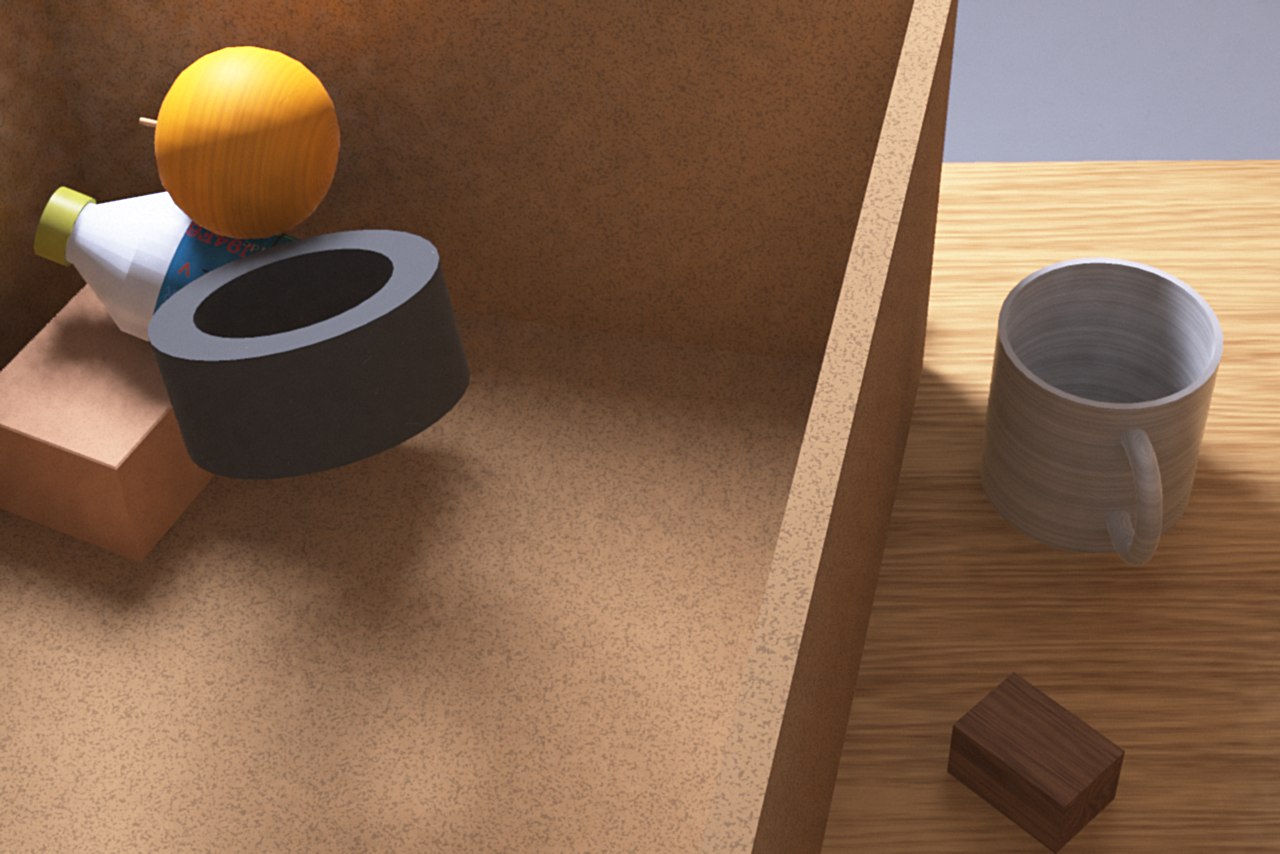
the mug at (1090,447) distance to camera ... 90 cm.
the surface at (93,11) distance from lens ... 98 cm.
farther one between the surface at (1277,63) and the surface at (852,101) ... The surface at (1277,63).
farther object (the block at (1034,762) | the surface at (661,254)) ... The surface at (661,254).
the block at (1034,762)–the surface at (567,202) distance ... 32 cm.
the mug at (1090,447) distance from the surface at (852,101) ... 17 cm.
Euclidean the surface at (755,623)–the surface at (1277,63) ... 184 cm.
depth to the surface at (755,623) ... 92 cm.
